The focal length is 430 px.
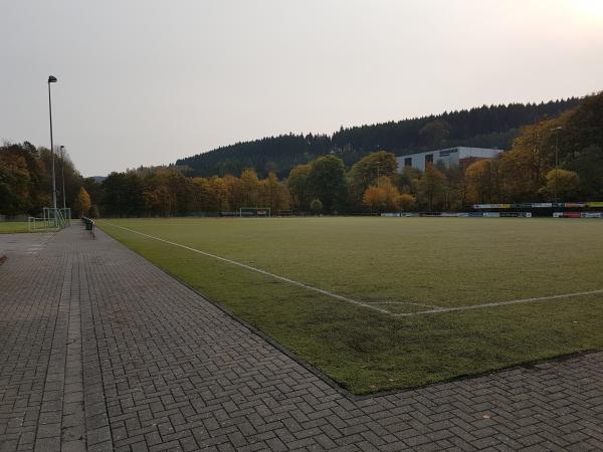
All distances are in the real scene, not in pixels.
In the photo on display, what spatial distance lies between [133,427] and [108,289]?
705 centimetres

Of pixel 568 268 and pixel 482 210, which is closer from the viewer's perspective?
pixel 568 268

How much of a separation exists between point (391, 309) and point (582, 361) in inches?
116

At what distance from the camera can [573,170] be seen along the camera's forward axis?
63.0 meters

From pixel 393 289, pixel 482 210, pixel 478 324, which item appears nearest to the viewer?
pixel 478 324

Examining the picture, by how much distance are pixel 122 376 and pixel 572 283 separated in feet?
30.2

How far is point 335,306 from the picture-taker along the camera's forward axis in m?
7.65

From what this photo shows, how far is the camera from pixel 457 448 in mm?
3188

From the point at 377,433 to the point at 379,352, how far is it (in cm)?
184

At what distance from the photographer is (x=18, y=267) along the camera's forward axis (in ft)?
45.9

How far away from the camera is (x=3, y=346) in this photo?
5883mm

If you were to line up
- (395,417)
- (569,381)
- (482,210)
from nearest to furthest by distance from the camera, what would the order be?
(395,417), (569,381), (482,210)

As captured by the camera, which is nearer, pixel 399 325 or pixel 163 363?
pixel 163 363

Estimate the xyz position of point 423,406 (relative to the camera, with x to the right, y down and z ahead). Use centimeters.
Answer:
(109, 161, 384)

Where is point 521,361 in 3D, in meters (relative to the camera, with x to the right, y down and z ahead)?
(2.48, 1.53, 4.87)

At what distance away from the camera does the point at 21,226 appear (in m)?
50.8

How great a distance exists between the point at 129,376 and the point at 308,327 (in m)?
2.56

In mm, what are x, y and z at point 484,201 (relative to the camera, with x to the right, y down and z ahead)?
(33432, -4488, 78625)

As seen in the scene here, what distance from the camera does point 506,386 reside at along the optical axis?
4238mm

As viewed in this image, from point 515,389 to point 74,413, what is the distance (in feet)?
13.5

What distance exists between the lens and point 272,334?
6.03m

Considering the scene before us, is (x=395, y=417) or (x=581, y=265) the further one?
(x=581, y=265)

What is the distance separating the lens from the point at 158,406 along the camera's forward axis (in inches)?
156
